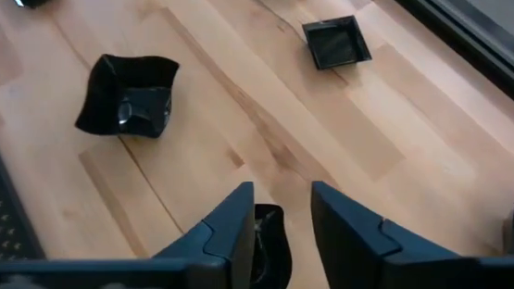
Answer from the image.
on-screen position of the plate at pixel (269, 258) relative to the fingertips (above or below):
below
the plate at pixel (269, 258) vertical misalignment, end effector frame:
down 12 cm
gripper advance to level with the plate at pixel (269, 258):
11 cm
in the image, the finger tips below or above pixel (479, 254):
above
